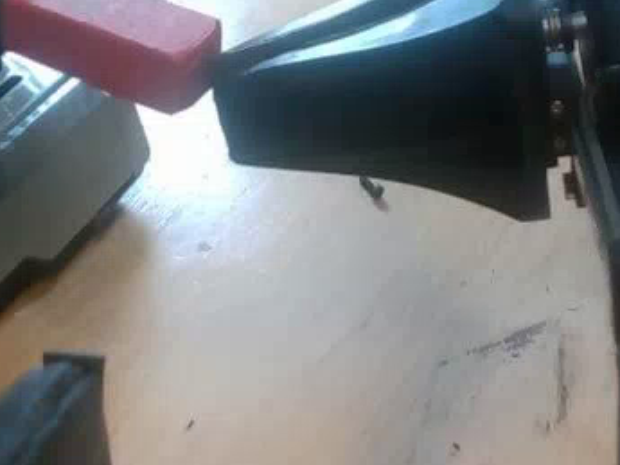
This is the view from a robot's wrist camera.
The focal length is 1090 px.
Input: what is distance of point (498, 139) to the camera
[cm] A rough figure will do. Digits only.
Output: 21
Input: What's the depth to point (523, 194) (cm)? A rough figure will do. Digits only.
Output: 23
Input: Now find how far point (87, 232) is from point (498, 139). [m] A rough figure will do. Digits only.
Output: 0.24
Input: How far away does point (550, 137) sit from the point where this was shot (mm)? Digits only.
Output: 212
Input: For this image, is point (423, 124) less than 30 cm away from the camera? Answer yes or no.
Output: yes
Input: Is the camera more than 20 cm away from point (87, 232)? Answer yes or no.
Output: yes
